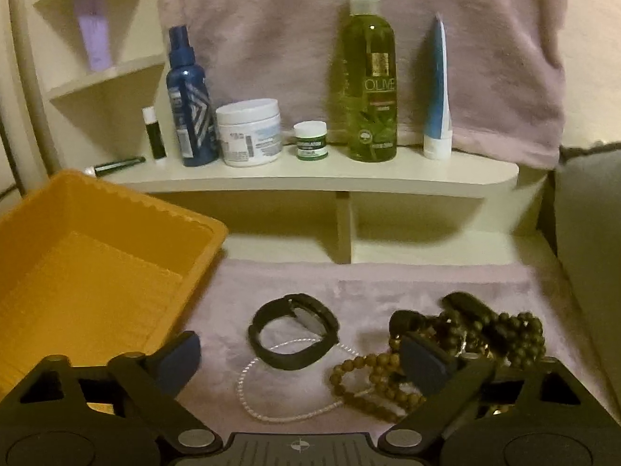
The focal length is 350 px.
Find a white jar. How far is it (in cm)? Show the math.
Position in the image: (249, 126)
Endpoints: (219, 137), (280, 129)
Size in pixels = √((280 − 219)² + (137 − 129)²) = 62 px
True size ≈ 6.1 cm
Depth = focal length × true size / size in pixels = 350 × 6.1 / 62 = 34.4 cm
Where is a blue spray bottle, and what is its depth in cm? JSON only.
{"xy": [186, 81], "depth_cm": 31.1}
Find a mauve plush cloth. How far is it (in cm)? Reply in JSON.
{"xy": [262, 4], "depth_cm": 28.6}
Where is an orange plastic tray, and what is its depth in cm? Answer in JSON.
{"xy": [88, 273], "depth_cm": 31.4}
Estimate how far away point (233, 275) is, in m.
0.358
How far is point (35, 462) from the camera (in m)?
0.039
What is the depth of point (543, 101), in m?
0.266
